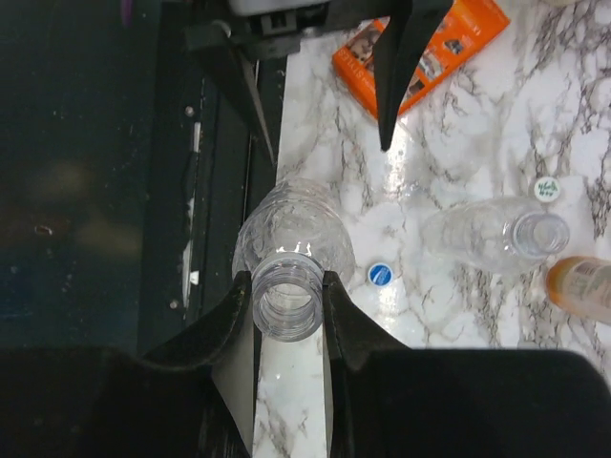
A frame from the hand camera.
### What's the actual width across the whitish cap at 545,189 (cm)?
2.8 centimeters

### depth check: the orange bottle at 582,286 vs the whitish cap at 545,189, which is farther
the whitish cap

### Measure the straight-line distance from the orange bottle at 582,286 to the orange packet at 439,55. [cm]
28.3 centimeters

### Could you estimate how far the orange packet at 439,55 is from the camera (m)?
0.415 meters

